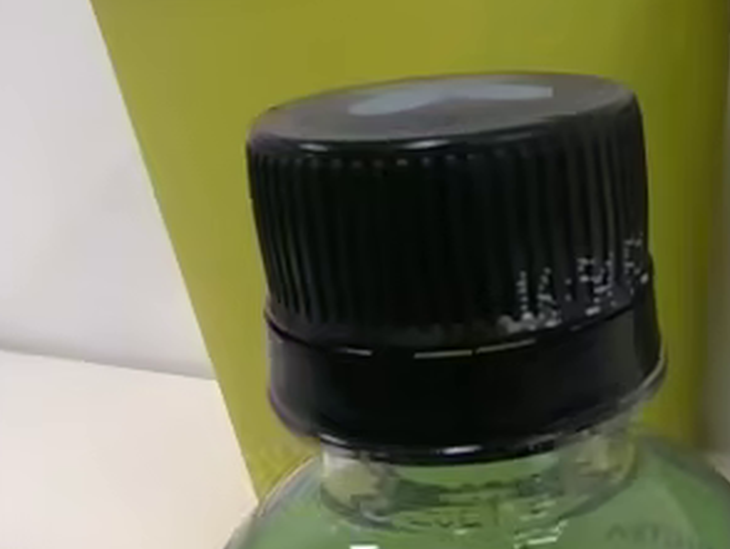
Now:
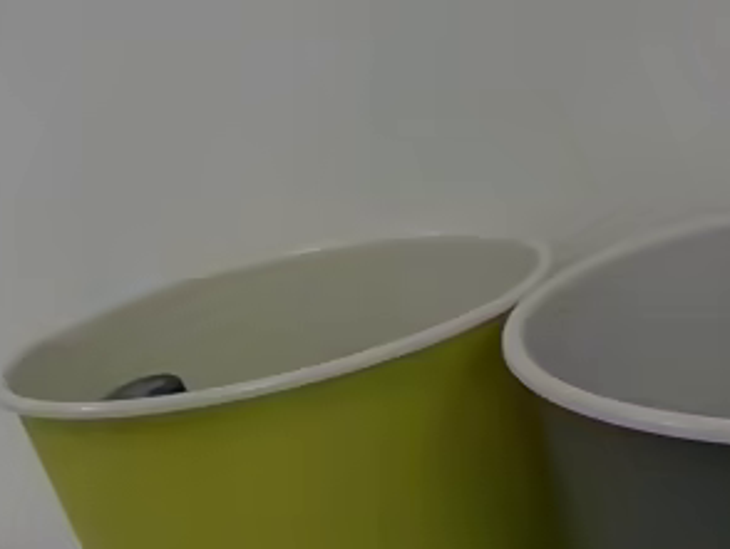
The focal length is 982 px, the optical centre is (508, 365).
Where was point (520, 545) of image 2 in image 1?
[696, 222]
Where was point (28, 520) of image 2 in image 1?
[32, 281]
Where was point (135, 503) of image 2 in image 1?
[261, 68]
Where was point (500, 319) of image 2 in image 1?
out of view
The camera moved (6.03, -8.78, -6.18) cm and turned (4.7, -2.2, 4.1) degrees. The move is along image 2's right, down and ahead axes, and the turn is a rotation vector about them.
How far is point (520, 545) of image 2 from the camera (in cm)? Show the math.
Same point in image 1: (696, 222)
Lens distortion: small
Without the rotation = (696, 222) rotated by (-4.7, 2.2, -4.1) degrees = (726, 288)
Disparity in y = 288 - 545 = -257 px
Pixels from centre = 288 - 365 = -77 px
Depth = (focal length * move down - pixels from centre * move ahead) / disparity = (982 * (-8.78) - (-77) * (-6.18)) / (-257) = (-8621.96 - 475.86) / (-257) = -9097.82 / (-257) = 35.4 cm
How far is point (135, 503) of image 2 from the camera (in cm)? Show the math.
Same point in image 1: (261, 68)
Lens distortion: small
Without the rotation = (261, 68) rotated by (-4.7, 2.2, -4.1) degrees = (288, 173)
Disparity in y = 173 - 503 = -330 px
Pixels from centre = 173 - 365 = -192 px
Depth = (focal length * move down - pixels from centre * move ahead) / disparity = (982 * (-8.78) - (-192) * (-6.18)) / (-330) = (-8621.96 - 1186.56) / (-330) = -9808.52 / (-330) = 29.7 cm
